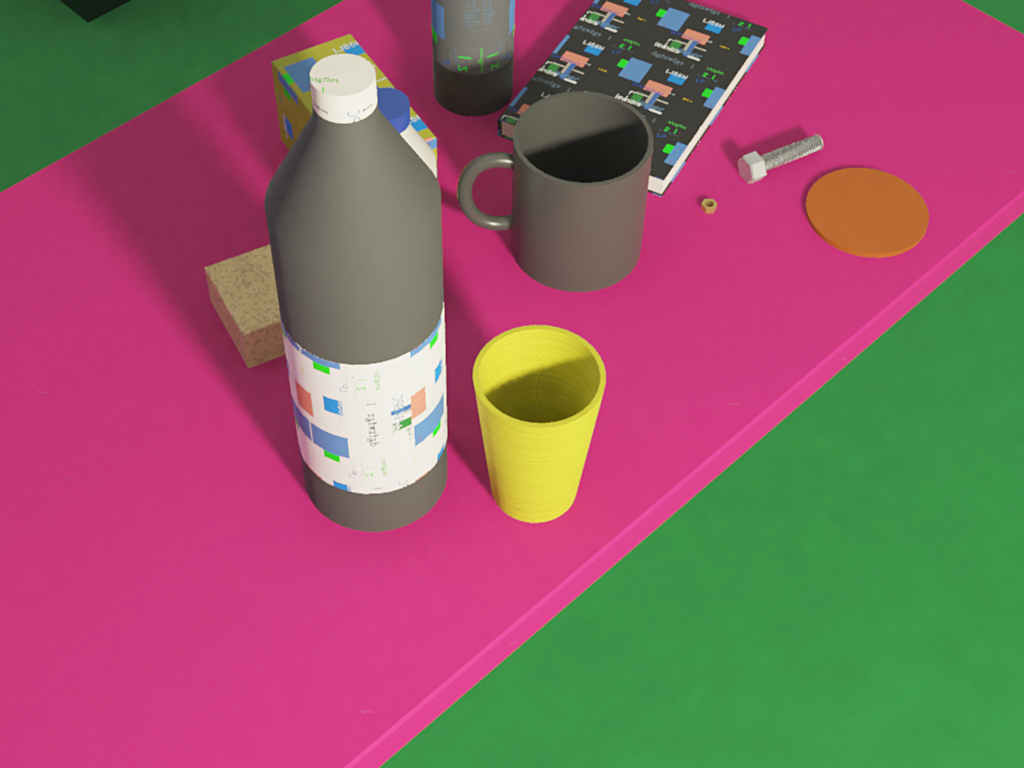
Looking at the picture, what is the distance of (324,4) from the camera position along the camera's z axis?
2.51m

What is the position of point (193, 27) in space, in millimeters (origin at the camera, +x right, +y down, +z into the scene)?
(-499, -559, 2467)

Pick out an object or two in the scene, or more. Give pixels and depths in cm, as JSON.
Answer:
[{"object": "mug", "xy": [568, 215], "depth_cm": 100.8}, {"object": "bolt", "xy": [775, 158], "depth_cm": 113.0}]

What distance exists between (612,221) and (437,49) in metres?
0.22

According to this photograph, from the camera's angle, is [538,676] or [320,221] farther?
[538,676]

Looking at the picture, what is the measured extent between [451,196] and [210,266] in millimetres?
189

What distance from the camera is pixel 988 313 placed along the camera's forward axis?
2115 millimetres

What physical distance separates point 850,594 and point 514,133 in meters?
0.99

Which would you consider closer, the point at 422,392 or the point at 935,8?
the point at 422,392

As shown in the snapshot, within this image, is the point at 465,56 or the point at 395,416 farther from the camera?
the point at 465,56

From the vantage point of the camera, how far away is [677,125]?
114.6 centimetres

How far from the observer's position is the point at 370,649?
88.8 cm

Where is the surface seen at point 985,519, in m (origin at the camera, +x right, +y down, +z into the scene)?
(0.572, 0.164, 1.903)

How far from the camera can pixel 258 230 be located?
109.4 centimetres

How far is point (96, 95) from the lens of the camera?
7.749 feet

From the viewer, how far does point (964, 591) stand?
1838 mm

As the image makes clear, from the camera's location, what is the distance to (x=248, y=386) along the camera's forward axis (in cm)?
100.6

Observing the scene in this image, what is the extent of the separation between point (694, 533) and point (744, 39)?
0.81m
